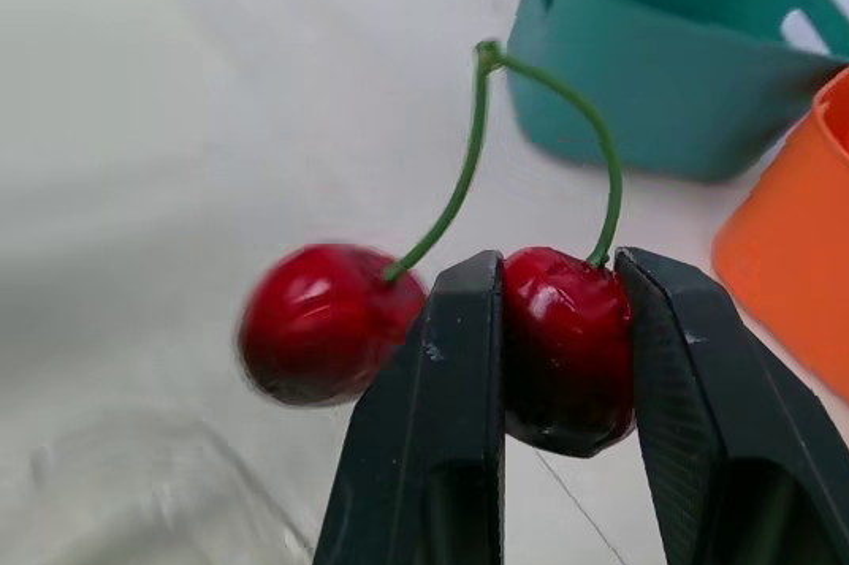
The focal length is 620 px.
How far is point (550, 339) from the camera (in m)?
0.084
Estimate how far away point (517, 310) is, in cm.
8.7
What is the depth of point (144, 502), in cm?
26.5
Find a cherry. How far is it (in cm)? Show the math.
Position in the image: (325, 320)
Edges: (266, 393), (378, 252)
Apparent span = √((378 - 266)² + (393 - 252)²) = 180 px
Physical span ≈ 2.7 cm
Distance = focal length · physical span / apparent span = 620 · 2.7 / 180 = 9.3 cm
